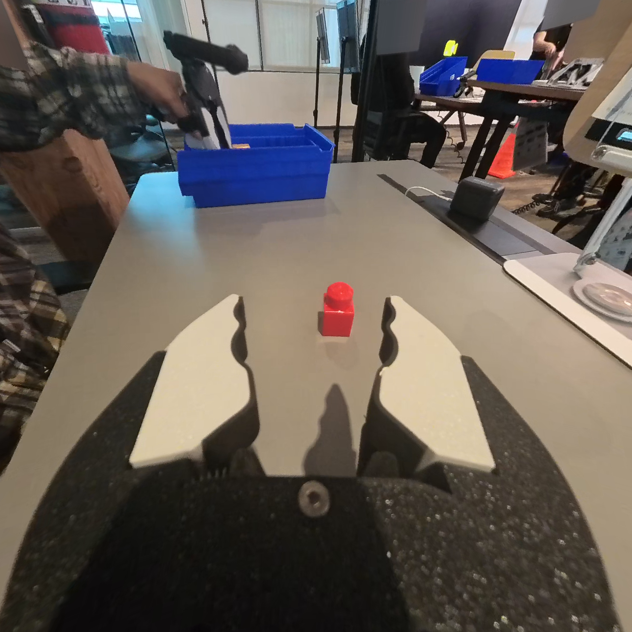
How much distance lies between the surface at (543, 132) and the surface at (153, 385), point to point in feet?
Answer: 10.0
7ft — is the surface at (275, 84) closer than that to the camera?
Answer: nope
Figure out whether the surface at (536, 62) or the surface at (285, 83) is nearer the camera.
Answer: surface at (536, 62)
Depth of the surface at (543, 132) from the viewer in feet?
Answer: 6.8
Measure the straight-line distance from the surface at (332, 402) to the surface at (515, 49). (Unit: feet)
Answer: 23.5
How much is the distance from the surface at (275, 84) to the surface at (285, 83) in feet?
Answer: 0.5
